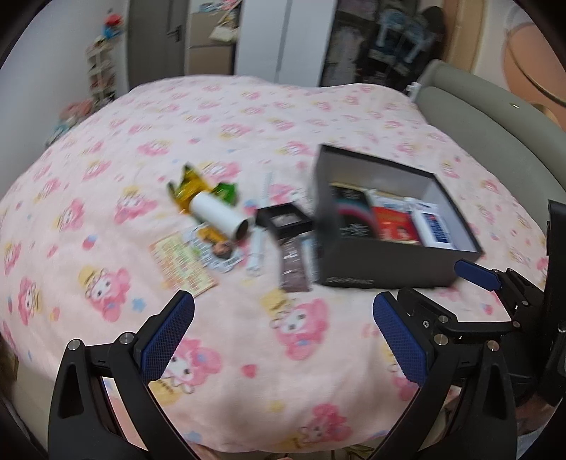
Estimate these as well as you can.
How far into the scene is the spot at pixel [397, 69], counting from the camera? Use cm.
I'd say 144.4 cm.

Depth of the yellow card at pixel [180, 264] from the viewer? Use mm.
Maybe 281 mm.

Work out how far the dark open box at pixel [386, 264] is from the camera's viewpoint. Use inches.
Depth: 10.5 in.

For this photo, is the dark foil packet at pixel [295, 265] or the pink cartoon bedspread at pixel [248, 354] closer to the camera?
Closer: the pink cartoon bedspread

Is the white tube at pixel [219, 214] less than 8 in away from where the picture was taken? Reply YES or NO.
NO

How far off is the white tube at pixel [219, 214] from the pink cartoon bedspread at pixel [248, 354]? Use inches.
8.0 in

